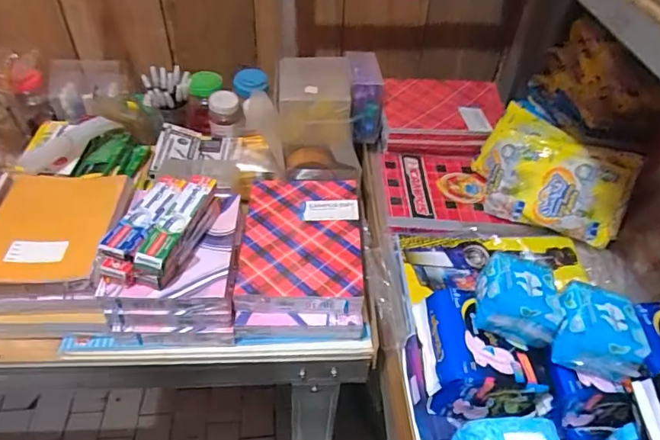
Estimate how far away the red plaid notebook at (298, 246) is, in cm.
72.8
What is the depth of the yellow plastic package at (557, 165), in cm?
81.1
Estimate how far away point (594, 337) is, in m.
0.49
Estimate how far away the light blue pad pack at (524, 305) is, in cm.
53.9
